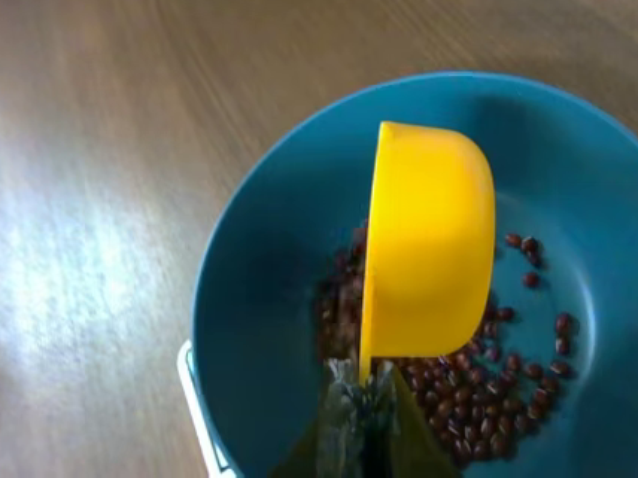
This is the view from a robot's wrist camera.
range to the bowl = 0.186 m
the rounded yellow plastic scoop @ 431,222–the bowl @ 591,195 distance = 0.109 m
the rounded yellow plastic scoop length = 0.053 m
the rounded yellow plastic scoop z-depth = 0.104 m
